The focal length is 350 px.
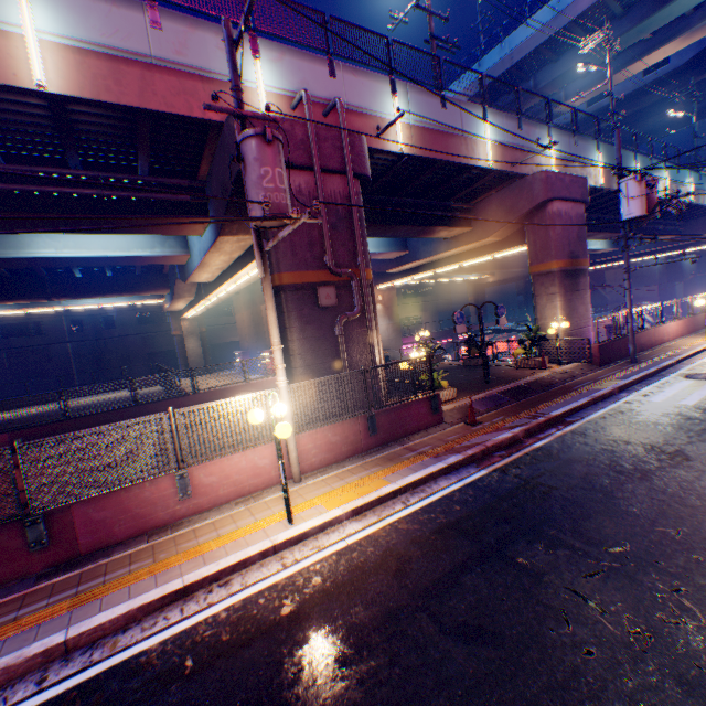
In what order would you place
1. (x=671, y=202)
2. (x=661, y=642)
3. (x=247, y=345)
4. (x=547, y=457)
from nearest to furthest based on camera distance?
(x=661, y=642) → (x=547, y=457) → (x=671, y=202) → (x=247, y=345)

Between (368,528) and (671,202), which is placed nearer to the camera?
(368,528)

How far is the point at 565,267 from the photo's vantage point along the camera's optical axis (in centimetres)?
1727

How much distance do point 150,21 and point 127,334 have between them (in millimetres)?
41644

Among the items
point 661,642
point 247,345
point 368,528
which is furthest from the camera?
point 247,345

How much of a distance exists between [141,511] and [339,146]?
10.6m

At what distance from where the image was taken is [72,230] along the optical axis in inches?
181

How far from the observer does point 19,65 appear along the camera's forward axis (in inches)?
293

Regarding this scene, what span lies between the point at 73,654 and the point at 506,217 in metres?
20.7

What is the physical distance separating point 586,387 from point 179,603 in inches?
536

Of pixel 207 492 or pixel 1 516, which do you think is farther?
pixel 207 492

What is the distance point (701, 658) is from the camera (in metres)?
3.43

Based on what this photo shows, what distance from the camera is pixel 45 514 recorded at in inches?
236

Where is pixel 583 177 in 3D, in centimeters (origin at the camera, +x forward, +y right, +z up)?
(1795, 1170, 895)

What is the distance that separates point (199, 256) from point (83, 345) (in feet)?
121

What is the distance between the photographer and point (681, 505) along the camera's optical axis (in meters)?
5.77

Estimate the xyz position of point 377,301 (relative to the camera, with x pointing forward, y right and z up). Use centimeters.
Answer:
(3256, 229, 473)

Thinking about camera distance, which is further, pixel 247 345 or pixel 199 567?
pixel 247 345

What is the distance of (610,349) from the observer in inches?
642

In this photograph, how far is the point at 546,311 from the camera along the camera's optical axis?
58.2ft

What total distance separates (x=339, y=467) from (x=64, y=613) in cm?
531

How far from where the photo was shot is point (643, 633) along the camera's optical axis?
3.74 metres

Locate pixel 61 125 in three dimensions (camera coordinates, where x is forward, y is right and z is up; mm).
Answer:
(8711, -7200, 5621)
